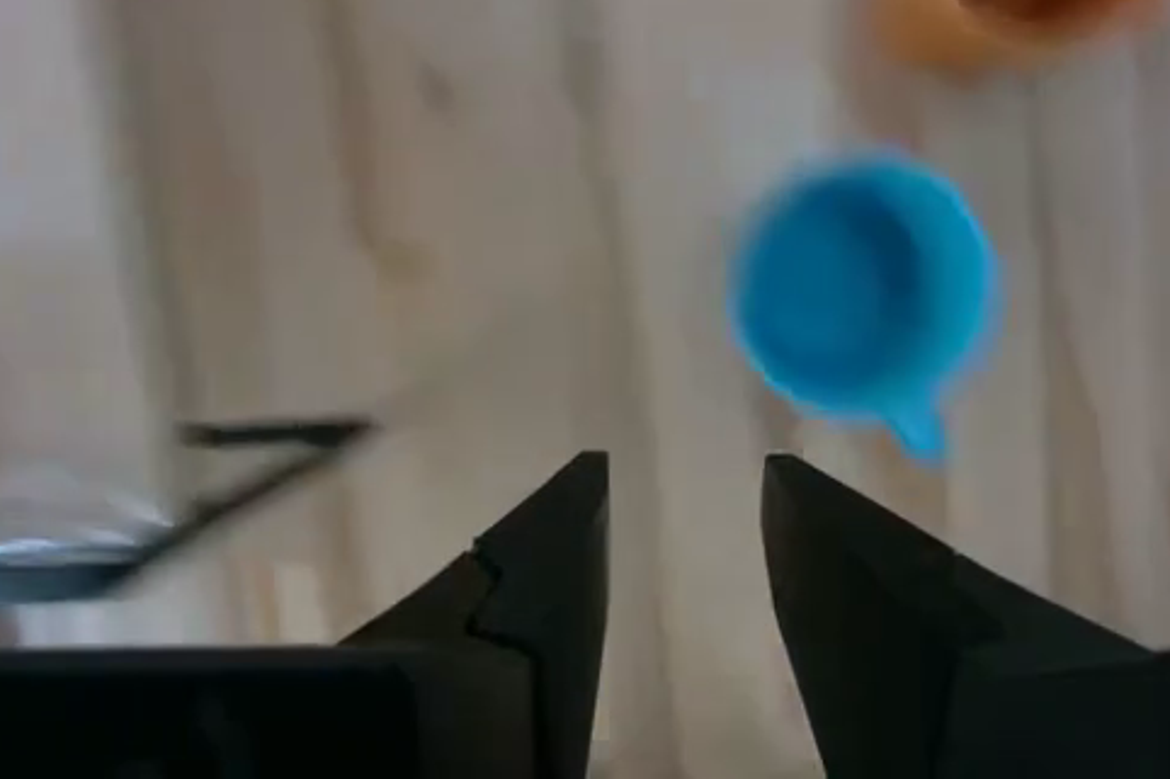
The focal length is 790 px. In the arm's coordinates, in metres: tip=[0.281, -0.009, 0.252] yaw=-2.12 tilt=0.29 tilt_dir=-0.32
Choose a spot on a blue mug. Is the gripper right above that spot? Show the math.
Blue mug: at (865, 290)
Going straight down, the gripper lands at: (676, 350)
Offset right in the picture ≈ 0.077 m
Offset up in the picture ≈ 0.029 m
Picture right, in the arm's axes = (cos(yaw), sin(yaw)) = (cos(-2.12), sin(-2.12)) = (-0.522, -0.853)
Picture up, in the arm's axes = (-sin(yaw), cos(yaw)) = (0.853, -0.522)
Move = offset right * picture right + offset up * picture up = 0.077 * (-0.522, -0.853) + 0.029 * (0.853, -0.522) = (-0.015, -0.081) m
Target = tip + move = (0.281, -0.009) + (-0.015, -0.081) = (0.266, -0.090) m
Length of the move = sqrt((-0.015)^2 + (-0.081)^2) = 0.082 m
Lined up (within 0.02 m)? 0.082 >= 0.02, so no
